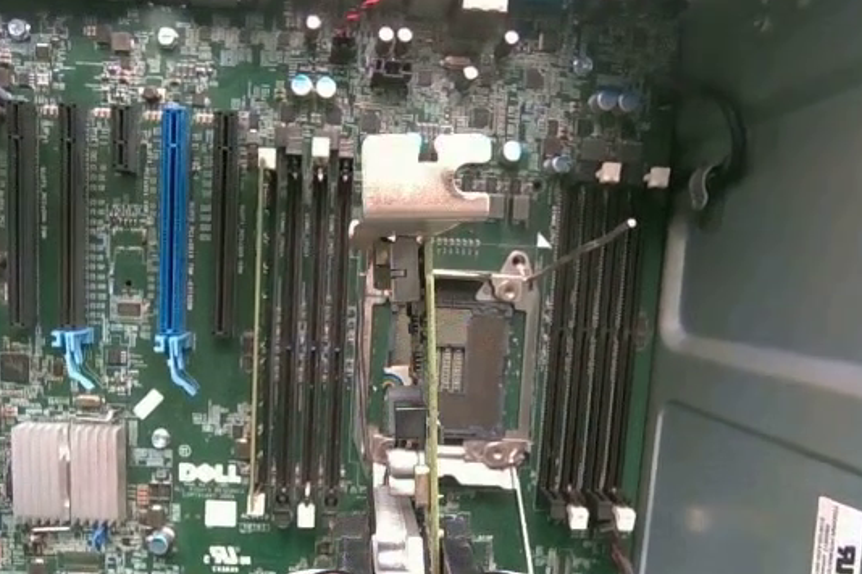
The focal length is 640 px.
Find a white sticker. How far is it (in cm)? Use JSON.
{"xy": [836, 557], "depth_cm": 17.7}
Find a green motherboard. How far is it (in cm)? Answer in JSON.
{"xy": [92, 366], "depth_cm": 26.7}
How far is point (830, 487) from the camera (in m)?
0.180
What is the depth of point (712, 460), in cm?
23.6
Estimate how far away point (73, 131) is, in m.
0.247
